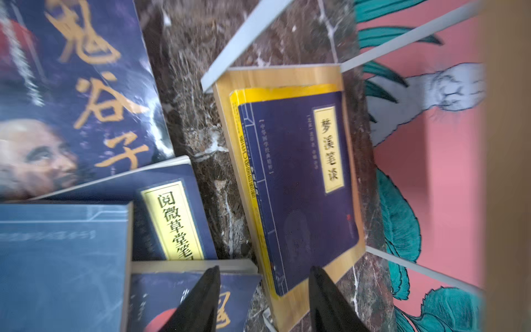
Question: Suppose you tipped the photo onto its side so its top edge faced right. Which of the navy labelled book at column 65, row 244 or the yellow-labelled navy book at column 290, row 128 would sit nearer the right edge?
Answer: the yellow-labelled navy book

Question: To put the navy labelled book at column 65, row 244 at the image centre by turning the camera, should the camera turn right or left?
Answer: left

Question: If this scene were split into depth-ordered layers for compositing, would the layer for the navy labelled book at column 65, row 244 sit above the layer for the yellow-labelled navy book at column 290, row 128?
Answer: yes

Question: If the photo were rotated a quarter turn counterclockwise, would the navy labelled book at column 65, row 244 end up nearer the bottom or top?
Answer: bottom

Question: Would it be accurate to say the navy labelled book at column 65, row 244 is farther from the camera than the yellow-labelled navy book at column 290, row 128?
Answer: no

